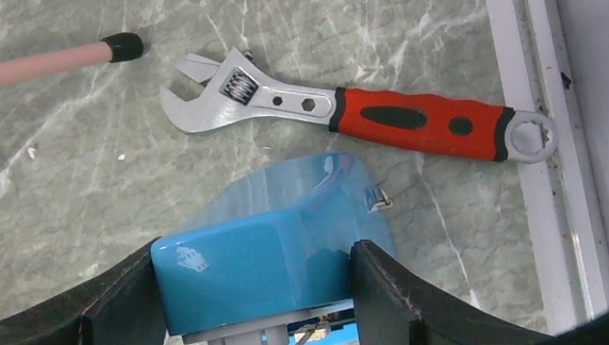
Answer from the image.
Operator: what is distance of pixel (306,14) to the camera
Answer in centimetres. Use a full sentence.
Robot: Measured from the camera, pixel (306,14) is 32.5 cm away.
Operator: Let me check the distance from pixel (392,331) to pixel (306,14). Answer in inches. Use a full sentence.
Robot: The actual distance between pixel (392,331) and pixel (306,14) is close to 10.6 in.
